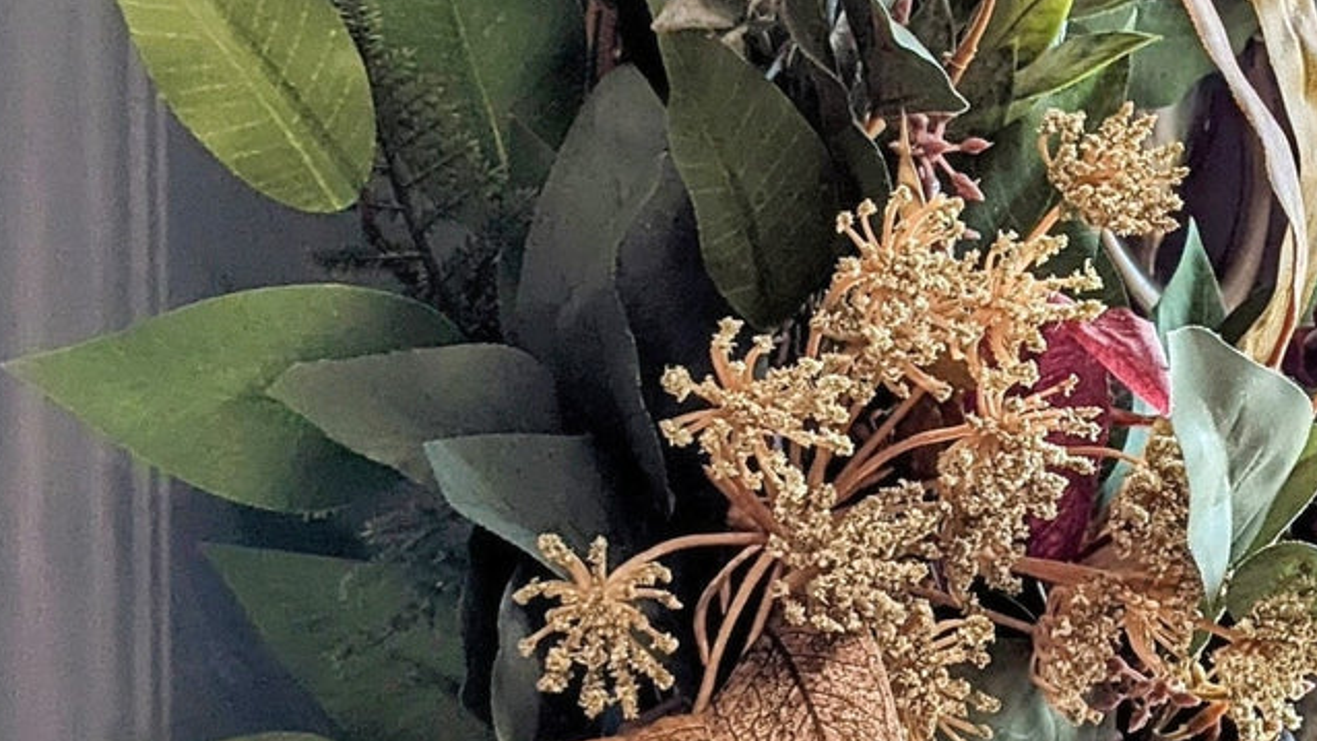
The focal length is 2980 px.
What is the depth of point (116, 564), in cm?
58.1
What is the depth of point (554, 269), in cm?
55.5
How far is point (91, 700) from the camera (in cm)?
57.8
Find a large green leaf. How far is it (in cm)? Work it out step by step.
Location: (230, 382)
Opposite edges: (52, 401), (459, 337)
Size in pixels = sqrt((459 - 52)**2 + (401 - 337)**2) = 412 px
Physical size ~ 7.5 cm
Distance = focal length * physical size / size in pixels = 2980 * 7.5 / 412 = 54.2 cm
